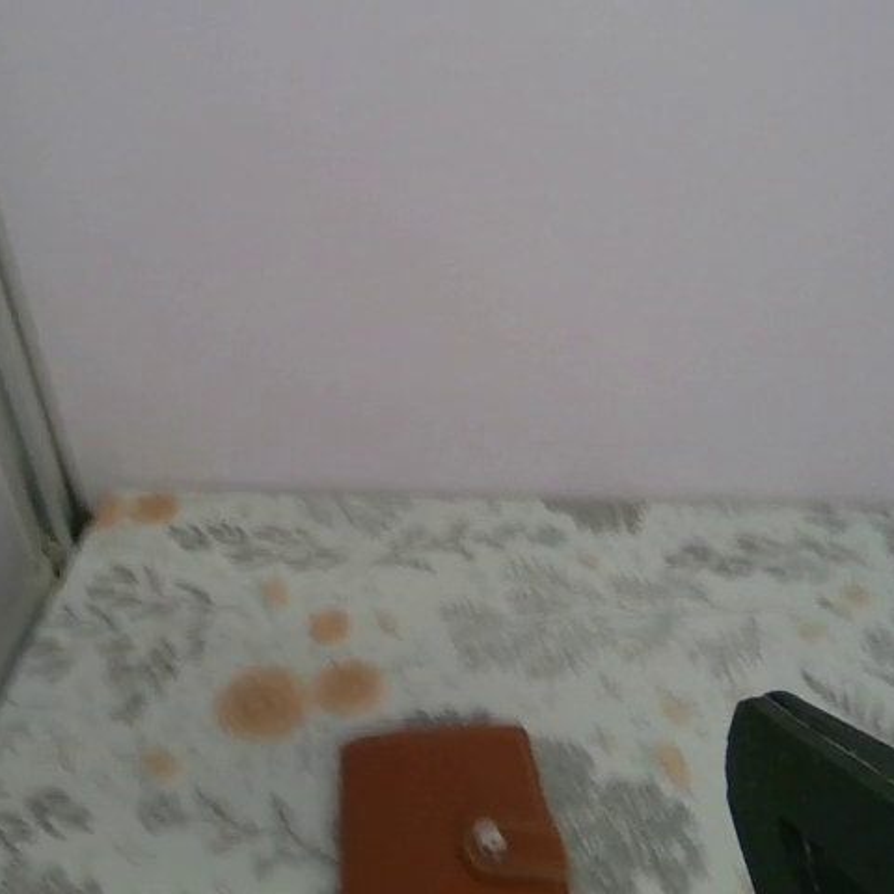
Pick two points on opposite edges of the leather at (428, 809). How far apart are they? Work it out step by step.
Physical size ≈ 7.8 cm
Edges: (341, 809), (546, 809)
Size in pixels = 546 - 341 = 205 px
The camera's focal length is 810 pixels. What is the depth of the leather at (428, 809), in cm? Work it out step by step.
Distance from the camera = focal length × physical size / size in pixels = 810 × 7.8 / 205 = 30.8 cm
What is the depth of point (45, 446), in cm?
46.7
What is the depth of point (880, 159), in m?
0.350
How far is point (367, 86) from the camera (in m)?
0.353
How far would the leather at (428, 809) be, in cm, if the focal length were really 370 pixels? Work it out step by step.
Distance from the camera = focal length × physical size / size in pixels = 370 × 7.8 / 205 = 14.1 cm
